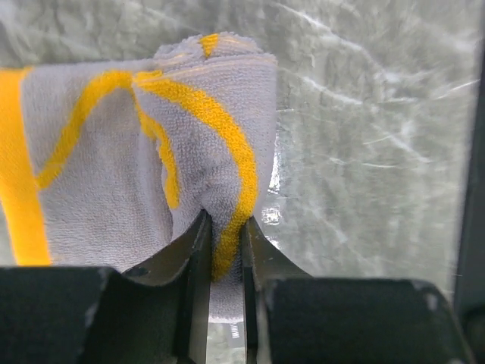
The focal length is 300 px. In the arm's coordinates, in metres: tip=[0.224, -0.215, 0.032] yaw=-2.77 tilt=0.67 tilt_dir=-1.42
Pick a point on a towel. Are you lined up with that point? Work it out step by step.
Towel: at (117, 149)
Going straight down, the gripper lands at: (229, 219)
Offset right in the picture ≈ -0.054 m
Offset up in the picture ≈ 0.034 m
Picture right, in the arm's axes = (cos(yaw), sin(yaw)) = (cos(-2.77), sin(-2.77)) = (-0.932, -0.363)
Picture up, in the arm's axes = (-sin(yaw), cos(yaw)) = (0.363, -0.932)
Move = offset right · picture right + offset up · picture up = -0.054 · (-0.932, -0.363) + 0.034 · (0.363, -0.932) = (0.063, -0.012) m
Goal = tip + move = (0.224, -0.215) + (0.063, -0.012) = (0.287, -0.227) m
Distance to move = √(0.063² + (-0.012)²) = 0.064 m
Lined up (within 0.02 m)? 0.064 ≥ 0.02, so no
